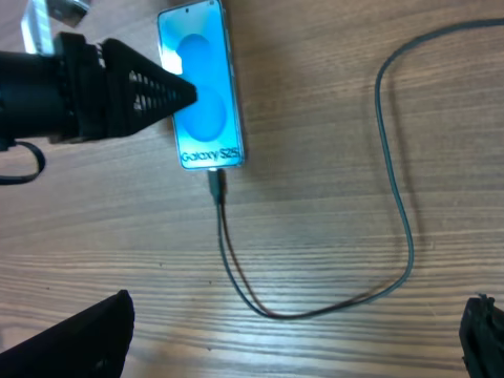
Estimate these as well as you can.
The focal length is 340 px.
Starting from the current fingertip position, how should the arm move in the gripper frame to reach the phone near 194,48?
1. left by 4 in, down by 2 in, forward by 10 in
2. right by 4 in, down by 2 in, forward by 10 in
3. left by 4 in, up by 2 in, forward by 10 in
4. right by 4 in, up by 2 in, forward by 10 in
Answer: 3
